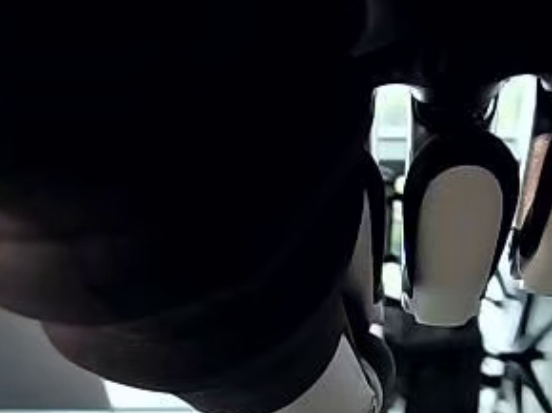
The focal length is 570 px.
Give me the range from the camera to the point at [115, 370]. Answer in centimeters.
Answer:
7.8 centimeters.
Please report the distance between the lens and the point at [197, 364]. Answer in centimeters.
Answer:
It's about 7.7 centimeters away.
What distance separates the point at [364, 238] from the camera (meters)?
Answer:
0.090 meters, roughly.
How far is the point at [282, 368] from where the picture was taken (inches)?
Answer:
3.2 inches from the camera.
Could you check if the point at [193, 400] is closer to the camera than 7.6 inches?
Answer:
yes
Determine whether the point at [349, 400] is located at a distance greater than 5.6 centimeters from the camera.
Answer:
yes
